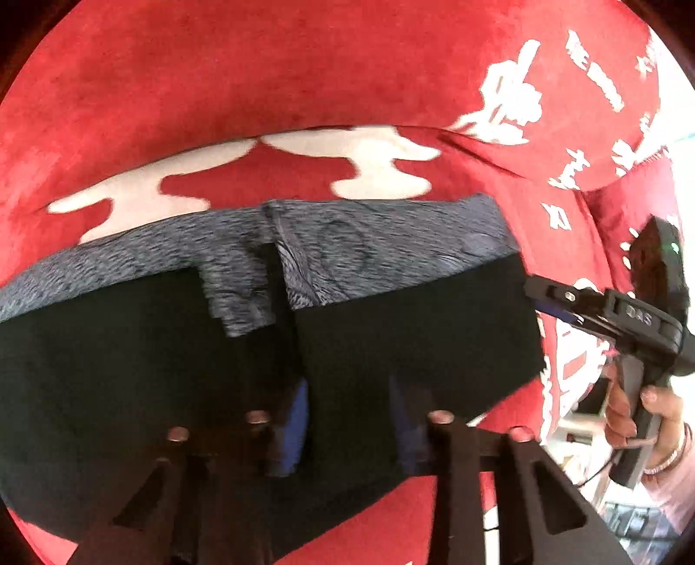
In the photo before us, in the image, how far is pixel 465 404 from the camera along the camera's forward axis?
0.144m

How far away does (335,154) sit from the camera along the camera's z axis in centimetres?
20.3

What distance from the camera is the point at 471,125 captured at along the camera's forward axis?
0.691ft

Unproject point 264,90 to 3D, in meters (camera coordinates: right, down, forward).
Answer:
(-0.049, -0.121, 0.120)

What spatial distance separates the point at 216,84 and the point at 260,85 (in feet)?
0.089

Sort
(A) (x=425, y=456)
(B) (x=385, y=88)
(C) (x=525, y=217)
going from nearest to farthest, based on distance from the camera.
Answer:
1. (A) (x=425, y=456)
2. (B) (x=385, y=88)
3. (C) (x=525, y=217)

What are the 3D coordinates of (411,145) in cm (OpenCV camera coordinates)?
(6.4, -15.1, 23.5)

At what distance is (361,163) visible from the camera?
8.50 inches

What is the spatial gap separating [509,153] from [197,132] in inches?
14.73

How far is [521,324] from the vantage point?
0.582ft

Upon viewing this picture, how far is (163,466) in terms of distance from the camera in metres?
0.050

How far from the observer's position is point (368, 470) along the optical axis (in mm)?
116

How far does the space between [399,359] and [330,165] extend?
0.521 ft

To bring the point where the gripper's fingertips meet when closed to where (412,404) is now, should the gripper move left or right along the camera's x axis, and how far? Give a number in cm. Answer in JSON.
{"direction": "right", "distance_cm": 2.3}

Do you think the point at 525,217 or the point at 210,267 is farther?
the point at 525,217

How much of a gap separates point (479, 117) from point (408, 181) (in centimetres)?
10.8

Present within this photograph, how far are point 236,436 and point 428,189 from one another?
254mm

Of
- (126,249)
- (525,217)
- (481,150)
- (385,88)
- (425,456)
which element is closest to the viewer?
(425,456)

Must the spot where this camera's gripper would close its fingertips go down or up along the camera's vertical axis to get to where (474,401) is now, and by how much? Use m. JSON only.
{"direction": "down", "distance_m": 0.031}

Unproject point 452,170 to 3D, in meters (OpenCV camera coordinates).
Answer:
(0.120, -0.144, 0.270)

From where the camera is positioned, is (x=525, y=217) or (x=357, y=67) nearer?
(x=357, y=67)

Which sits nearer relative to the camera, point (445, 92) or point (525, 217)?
point (445, 92)

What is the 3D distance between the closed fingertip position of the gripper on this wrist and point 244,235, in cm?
8.9

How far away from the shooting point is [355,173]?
0.212m

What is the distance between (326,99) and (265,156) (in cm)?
6.5

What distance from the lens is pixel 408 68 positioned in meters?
0.134

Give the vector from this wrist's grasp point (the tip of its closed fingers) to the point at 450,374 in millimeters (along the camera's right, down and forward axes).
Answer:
(61, 12, 17)
